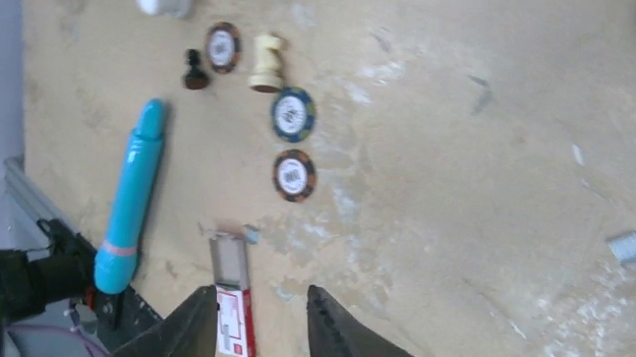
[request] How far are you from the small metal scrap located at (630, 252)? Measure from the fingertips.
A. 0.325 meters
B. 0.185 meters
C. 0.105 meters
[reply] B.
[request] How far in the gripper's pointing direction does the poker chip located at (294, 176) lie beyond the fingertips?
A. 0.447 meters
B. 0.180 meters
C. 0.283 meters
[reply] B.
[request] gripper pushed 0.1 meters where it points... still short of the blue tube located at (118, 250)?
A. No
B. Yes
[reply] B.
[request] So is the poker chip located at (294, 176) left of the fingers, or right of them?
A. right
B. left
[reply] A.
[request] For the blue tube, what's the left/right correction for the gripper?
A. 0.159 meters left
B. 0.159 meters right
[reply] A.
